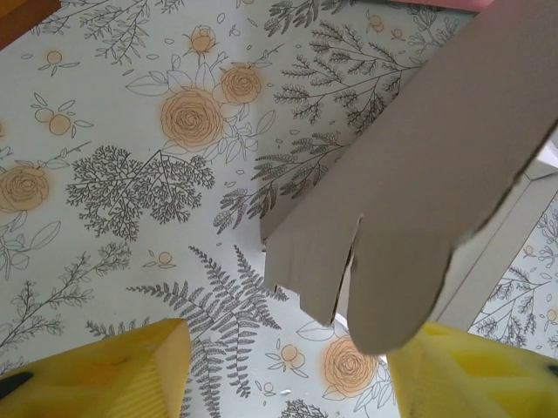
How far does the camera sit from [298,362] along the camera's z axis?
8.69 inches

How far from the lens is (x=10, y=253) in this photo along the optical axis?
0.190 m

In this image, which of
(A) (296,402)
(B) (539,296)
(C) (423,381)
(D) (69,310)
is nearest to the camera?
(C) (423,381)

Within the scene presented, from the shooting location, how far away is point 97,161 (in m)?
0.206

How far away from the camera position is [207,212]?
0.218 metres

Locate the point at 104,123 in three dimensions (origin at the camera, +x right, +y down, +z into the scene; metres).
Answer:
(-0.110, -0.054, 0.209)

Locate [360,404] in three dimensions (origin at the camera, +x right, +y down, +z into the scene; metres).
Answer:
(0.053, 0.132, 0.227)

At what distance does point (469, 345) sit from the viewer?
0.236 ft

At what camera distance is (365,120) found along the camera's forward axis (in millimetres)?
250

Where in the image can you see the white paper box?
(436, 174)

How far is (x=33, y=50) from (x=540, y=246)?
39.0 cm

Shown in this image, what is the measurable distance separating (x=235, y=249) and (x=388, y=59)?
0.606 ft

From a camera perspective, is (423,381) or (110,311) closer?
(423,381)

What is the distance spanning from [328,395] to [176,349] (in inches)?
6.83

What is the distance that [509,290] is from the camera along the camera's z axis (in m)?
0.264

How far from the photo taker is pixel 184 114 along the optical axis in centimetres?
22.1

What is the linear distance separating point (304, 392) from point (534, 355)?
0.180 metres

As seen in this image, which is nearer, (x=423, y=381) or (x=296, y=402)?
(x=423, y=381)
